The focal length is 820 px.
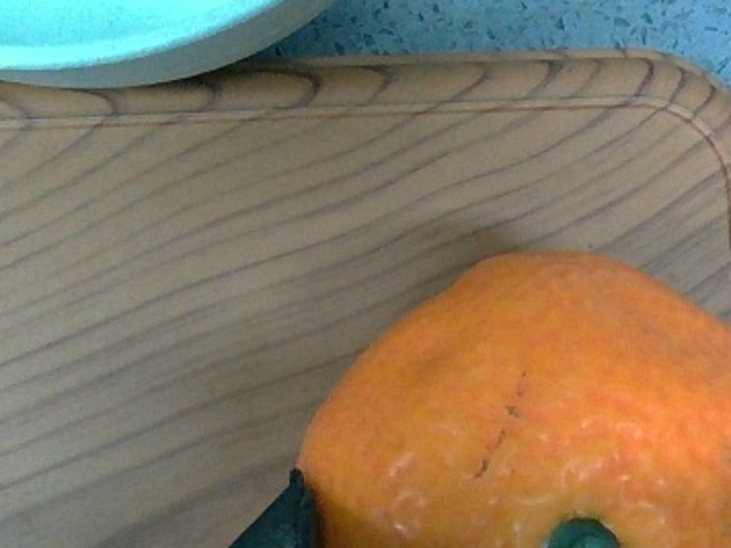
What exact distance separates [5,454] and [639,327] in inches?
4.83

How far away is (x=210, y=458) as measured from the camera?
0.16 m

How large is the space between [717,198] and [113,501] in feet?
0.43

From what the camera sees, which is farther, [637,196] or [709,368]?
[637,196]

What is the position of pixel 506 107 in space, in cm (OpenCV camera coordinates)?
(2.8, -3.3, 16.4)

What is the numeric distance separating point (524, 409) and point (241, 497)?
0.09m

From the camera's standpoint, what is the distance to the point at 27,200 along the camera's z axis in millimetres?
166

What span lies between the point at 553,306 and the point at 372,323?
0.217 feet

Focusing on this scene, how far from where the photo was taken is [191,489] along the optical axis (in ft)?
0.52

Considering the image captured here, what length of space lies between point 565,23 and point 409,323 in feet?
0.33

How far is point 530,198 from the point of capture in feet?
0.53

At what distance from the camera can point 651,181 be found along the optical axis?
16.1 cm

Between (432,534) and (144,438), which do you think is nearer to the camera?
(432,534)

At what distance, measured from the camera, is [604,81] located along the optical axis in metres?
0.16

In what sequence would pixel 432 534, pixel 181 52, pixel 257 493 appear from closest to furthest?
pixel 432 534 < pixel 181 52 < pixel 257 493

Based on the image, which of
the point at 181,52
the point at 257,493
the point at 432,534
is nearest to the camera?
the point at 432,534

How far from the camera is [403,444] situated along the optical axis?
0.09m

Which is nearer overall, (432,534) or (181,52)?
(432,534)

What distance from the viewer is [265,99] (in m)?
0.17

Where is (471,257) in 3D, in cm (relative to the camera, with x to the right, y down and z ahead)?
(2.1, -0.3, 16.1)

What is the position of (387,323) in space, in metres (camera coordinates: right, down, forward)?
(0.004, 0.010, 0.160)

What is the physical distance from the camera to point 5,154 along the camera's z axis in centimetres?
16.8

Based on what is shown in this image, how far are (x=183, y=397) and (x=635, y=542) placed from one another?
0.331 ft
